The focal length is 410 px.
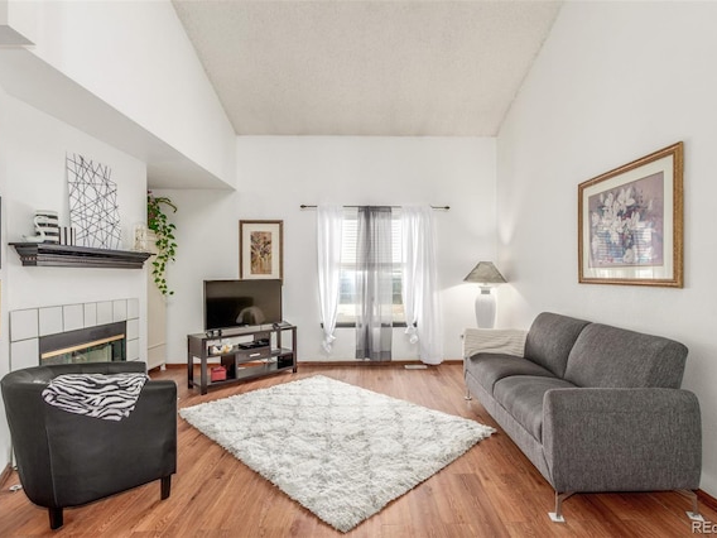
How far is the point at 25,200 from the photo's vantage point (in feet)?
8.76

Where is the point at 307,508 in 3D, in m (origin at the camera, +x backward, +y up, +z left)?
(-2.13, -1.25, 0.26)

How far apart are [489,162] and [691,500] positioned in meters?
4.13

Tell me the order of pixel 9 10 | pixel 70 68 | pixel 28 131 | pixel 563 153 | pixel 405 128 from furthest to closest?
pixel 405 128 → pixel 563 153 → pixel 28 131 → pixel 70 68 → pixel 9 10

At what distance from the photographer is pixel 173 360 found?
519 cm

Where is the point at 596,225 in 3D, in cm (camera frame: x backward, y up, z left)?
(-311, 34, -185)

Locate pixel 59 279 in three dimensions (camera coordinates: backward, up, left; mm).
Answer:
(-2960, -77, 2122)

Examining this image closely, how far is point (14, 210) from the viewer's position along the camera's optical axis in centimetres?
258

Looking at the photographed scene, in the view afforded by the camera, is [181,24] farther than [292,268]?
No

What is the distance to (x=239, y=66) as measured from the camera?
4.23 meters

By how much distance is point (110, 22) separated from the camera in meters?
2.60

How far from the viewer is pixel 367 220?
5.14 m

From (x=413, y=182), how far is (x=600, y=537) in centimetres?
417

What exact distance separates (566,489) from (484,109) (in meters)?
4.12

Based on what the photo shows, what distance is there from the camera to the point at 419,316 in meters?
5.19

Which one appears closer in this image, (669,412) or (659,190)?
(669,412)

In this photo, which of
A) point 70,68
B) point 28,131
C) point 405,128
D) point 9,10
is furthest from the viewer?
point 405,128

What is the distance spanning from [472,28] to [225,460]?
13.7ft

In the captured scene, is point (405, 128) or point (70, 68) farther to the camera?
point (405, 128)

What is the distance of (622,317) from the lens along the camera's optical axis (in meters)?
2.82

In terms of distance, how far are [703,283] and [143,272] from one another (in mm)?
4458

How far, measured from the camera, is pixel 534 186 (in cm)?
417

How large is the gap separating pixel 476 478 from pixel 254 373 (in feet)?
9.27
